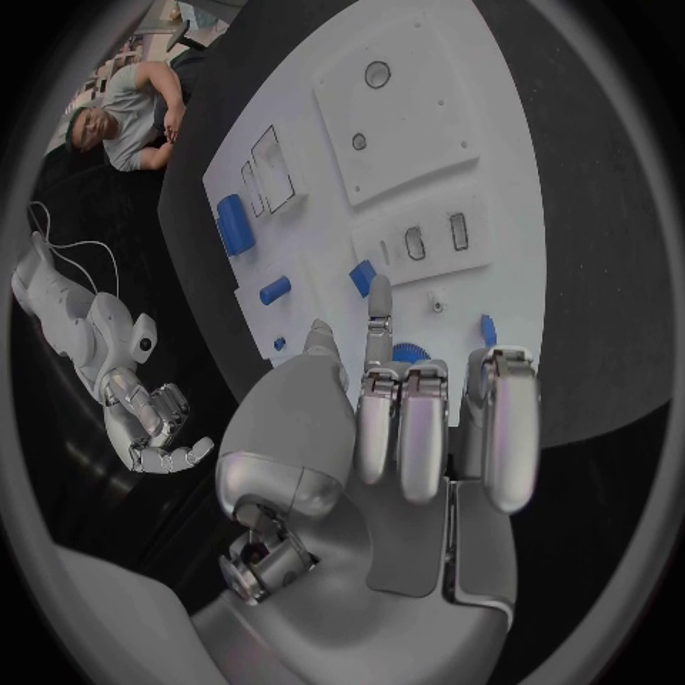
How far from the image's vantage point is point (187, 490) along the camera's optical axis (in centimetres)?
68.8

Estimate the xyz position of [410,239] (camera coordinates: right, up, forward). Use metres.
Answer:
(0.052, 0.067, 0.141)

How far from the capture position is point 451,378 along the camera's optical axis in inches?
7.15

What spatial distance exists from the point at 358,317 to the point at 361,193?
3.87 inches

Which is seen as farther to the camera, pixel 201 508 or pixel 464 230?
pixel 201 508

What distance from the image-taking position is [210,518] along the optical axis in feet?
1.863

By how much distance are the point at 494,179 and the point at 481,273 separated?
61 mm

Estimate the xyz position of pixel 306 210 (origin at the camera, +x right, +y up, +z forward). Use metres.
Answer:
(-0.039, 0.108, 0.176)

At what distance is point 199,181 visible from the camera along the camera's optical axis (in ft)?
0.753

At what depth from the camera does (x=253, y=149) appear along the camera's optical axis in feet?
0.476

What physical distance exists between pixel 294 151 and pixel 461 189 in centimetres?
15.3

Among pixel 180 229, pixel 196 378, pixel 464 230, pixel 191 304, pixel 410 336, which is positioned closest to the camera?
pixel 464 230

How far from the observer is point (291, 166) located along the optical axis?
0.149 m

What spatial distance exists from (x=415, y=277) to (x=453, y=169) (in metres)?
0.077

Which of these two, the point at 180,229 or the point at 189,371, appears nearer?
the point at 180,229

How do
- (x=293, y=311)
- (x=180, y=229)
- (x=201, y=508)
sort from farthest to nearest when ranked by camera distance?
1. (x=201, y=508)
2. (x=180, y=229)
3. (x=293, y=311)

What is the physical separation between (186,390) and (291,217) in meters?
0.953

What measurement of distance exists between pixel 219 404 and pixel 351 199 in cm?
108.4

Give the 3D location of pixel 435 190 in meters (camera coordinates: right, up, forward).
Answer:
(0.070, 0.094, 0.121)

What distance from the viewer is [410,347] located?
0.184 metres

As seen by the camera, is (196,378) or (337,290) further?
(196,378)

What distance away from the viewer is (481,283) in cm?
13.3

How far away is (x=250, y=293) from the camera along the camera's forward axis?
9.73 inches
